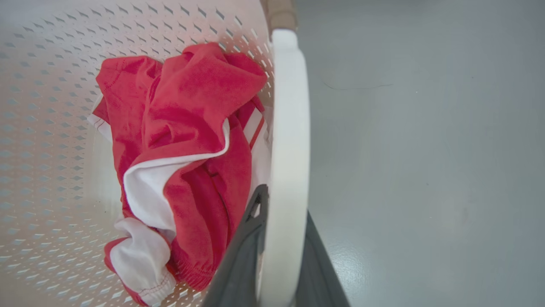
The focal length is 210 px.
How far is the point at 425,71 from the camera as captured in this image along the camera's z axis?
0.646 feet

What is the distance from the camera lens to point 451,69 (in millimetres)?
191

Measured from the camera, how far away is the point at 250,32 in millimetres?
128

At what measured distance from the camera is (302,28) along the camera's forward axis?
0.23 m

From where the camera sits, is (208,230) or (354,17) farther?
(354,17)

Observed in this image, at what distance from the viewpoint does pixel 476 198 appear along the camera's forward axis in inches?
7.33

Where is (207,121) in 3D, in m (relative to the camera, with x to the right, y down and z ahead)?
(-0.040, -0.029, 0.126)

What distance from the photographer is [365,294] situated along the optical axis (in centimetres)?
21.0

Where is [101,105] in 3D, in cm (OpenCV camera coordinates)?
(-19.7, -7.3, 23.5)

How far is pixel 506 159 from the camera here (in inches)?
7.08

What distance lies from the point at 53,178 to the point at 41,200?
0.03 metres

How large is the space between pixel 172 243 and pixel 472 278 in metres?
0.27

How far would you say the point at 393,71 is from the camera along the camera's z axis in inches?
8.03

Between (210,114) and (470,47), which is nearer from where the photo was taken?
(210,114)

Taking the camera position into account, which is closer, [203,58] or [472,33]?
[203,58]

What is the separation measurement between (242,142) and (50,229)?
0.23 m

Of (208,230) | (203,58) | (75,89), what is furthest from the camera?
(75,89)

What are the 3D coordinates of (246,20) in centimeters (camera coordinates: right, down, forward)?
(-1.6, -8.8, 12.3)

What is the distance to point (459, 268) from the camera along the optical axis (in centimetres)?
18.9

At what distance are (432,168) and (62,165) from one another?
1.280ft

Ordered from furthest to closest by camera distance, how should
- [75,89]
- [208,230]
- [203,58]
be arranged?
[75,89]
[208,230]
[203,58]

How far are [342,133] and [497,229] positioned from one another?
16.4 cm

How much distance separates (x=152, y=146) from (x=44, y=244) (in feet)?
0.59
